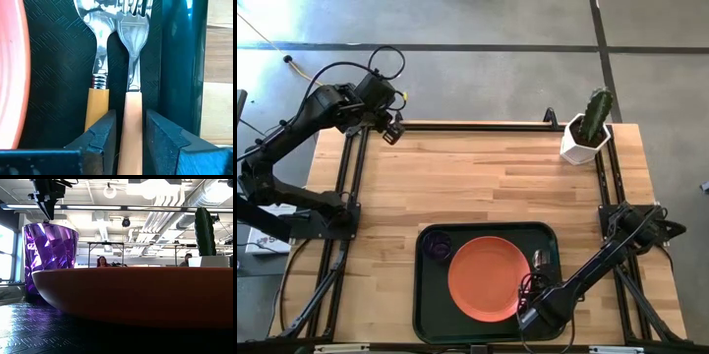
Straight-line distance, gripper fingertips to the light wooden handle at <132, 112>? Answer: 0.8 centimeters
